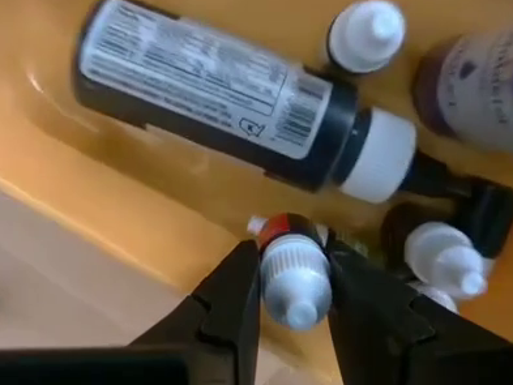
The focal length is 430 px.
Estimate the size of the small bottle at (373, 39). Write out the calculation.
Actual span: about 1.8 cm
Edges: (334, 20), (397, 52)
Span in pixels = sqrt((397 - 334)^2 + (52 - 20)^2) = 71 px
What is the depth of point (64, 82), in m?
0.143
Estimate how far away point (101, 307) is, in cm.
15.5
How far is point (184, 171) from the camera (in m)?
0.148
